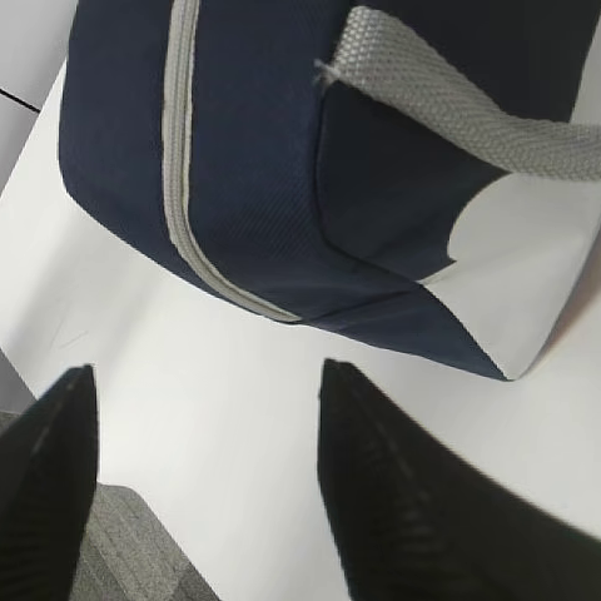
**Question:** Which is closest to the pincers, the bag near (307,157) or the zipper near (179,68)? Reply in plain English.
**Answer:** The bag sits closer.

